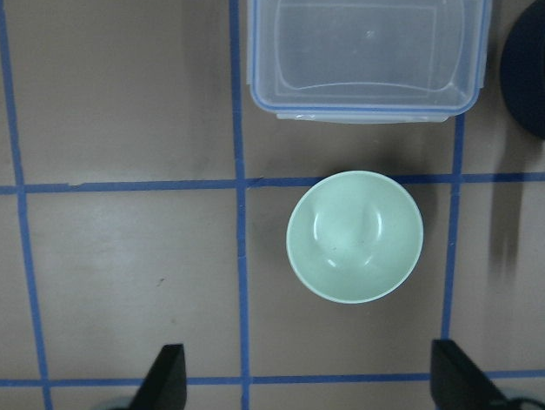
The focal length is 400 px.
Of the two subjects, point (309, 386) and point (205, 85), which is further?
point (309, 386)

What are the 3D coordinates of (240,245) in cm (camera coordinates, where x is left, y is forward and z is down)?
(3.7, 45.8, 4.7)

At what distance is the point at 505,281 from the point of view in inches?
18.10

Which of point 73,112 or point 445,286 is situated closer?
point 73,112

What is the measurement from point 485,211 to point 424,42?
0.197 meters

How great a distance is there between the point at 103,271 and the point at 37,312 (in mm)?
97

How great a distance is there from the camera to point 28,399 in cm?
50.1

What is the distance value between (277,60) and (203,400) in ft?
1.328

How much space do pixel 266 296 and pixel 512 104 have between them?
0.336m

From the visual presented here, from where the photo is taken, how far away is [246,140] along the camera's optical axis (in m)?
0.436

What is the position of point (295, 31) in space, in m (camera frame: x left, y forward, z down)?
(-0.022, 0.392, -0.170)

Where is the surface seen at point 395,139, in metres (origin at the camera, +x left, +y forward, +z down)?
(-0.133, 0.433, -0.071)

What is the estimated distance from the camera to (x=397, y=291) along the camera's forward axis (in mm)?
465

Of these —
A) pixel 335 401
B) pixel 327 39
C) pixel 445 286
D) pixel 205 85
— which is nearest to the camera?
pixel 327 39

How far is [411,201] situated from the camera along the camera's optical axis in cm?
38.8

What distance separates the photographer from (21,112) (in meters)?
0.433

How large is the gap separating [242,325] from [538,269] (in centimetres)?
34.9

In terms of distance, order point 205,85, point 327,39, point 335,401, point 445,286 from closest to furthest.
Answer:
point 327,39
point 205,85
point 445,286
point 335,401

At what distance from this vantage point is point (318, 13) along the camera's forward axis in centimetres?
39.4

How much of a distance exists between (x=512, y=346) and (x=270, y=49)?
1.441 ft

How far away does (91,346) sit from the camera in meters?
0.484

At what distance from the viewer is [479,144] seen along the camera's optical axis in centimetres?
43.1

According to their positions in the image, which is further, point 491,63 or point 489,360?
point 489,360
